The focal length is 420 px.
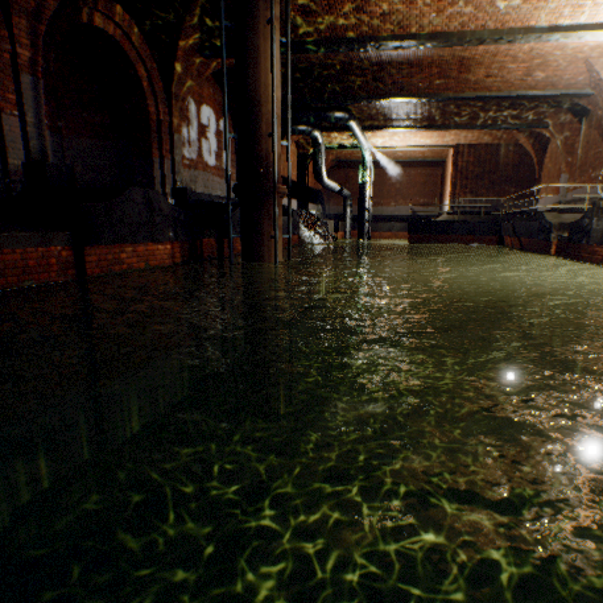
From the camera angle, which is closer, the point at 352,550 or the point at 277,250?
the point at 352,550

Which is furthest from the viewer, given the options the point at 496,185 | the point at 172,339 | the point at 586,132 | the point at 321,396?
the point at 496,185

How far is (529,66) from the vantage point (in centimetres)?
1327

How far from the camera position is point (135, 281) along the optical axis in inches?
322

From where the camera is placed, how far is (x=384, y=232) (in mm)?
33826

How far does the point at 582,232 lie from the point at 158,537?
12358 millimetres

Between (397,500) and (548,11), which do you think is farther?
(548,11)

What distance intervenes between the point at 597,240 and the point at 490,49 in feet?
20.9

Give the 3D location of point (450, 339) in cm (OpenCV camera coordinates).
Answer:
(673, 174, 1833)

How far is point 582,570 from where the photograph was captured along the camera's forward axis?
548 centimetres

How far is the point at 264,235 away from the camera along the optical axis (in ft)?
32.1

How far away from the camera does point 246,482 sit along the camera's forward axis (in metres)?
7.92

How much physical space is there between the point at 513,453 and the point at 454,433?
1.65 metres

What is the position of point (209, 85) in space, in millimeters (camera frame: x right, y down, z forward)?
(-3127, -7480, 15473)

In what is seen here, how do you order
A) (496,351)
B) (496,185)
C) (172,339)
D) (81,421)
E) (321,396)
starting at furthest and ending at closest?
(496,185) > (496,351) > (321,396) > (172,339) > (81,421)

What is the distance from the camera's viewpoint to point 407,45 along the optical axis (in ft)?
36.7

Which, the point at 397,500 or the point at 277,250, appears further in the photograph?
the point at 277,250

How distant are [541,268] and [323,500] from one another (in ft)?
40.1

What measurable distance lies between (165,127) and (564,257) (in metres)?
12.7

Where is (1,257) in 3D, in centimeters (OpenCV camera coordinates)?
(-384, -54, 588)

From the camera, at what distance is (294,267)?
18705mm

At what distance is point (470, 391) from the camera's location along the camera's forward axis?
12.4 meters

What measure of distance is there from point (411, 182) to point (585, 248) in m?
25.1
